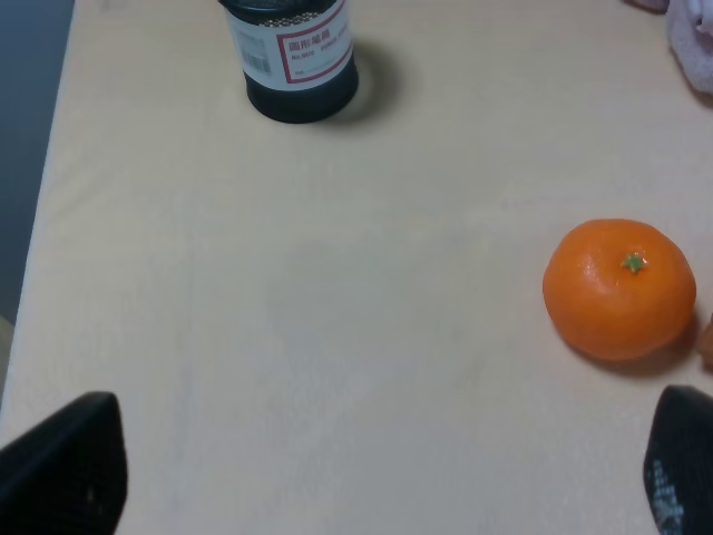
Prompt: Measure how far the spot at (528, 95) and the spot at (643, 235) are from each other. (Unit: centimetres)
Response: Close to 18.3 cm.

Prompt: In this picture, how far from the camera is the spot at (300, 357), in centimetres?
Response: 38.3 cm from the camera.

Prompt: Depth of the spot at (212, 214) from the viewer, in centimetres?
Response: About 45.3 cm from the camera.

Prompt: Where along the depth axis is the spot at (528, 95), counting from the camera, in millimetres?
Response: About 492 mm from the camera.

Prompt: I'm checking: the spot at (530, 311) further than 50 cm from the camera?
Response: no

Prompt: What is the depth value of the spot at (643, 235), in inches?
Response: About 13.6 in from the camera.

